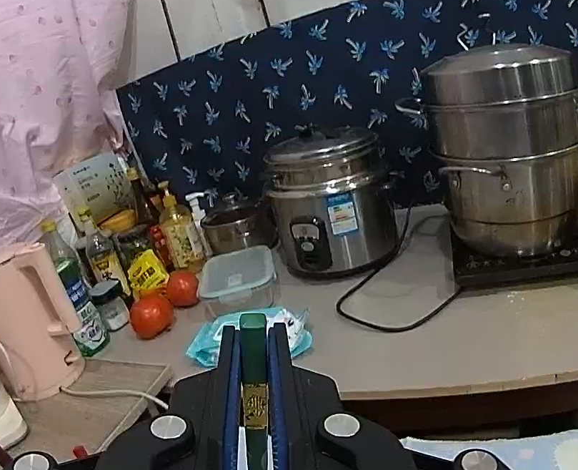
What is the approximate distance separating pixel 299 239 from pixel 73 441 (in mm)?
534

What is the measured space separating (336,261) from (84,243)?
0.619 meters

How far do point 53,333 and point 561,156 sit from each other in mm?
849

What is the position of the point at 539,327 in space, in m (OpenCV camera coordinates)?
(0.365, 0.133, 0.562)

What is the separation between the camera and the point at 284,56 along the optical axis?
1.000 m

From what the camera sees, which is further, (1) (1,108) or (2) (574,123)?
(1) (1,108)

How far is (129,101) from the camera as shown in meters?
1.174

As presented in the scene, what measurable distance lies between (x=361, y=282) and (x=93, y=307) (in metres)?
0.529

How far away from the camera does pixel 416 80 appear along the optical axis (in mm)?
935

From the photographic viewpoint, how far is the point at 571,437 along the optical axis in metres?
0.395

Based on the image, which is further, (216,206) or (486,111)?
(216,206)

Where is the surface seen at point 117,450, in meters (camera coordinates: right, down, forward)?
(-0.030, 0.038, 0.068)

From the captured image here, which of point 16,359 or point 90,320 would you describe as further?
point 90,320

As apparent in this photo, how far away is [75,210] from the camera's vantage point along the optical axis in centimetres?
104.2

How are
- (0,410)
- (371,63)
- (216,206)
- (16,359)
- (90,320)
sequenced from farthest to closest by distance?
(216,206) → (371,63) → (90,320) → (16,359) → (0,410)

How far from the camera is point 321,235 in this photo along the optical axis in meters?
0.822

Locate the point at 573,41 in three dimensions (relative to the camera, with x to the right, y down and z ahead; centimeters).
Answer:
(65.7, -43.2, 78.7)

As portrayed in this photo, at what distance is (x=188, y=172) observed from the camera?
4.065ft

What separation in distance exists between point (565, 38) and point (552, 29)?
0.121 feet

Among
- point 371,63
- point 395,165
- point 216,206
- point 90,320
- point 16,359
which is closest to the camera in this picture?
point 16,359

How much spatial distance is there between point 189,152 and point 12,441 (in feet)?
2.913

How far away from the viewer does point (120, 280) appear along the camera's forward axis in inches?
37.85

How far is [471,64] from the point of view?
58.2cm
